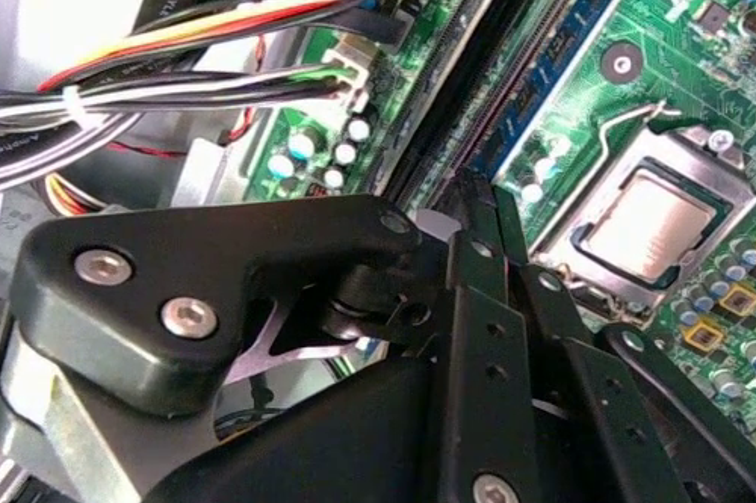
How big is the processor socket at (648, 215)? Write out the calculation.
Real span ≈ 6.0 cm
Edges: (578, 287), (711, 153)
Span in the image = √((711 - 578)² + (287 - 153)²) = 189 px
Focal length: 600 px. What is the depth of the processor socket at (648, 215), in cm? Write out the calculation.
Distance = focal length × real span / span in the image = 600 × 6.0 / 189 = 19.0 cm
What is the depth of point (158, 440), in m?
0.070
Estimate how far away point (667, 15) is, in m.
0.161
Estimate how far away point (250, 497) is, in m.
0.060
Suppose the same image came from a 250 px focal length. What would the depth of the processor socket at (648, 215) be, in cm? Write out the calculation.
Distance = focal length × real span / span in the image = 250 × 6.0 / 189 = 7.9 cm
